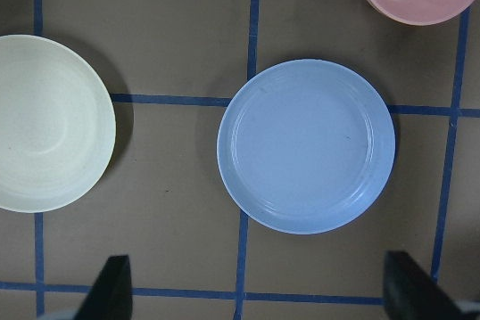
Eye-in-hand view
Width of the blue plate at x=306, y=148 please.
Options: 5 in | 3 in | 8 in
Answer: 8 in
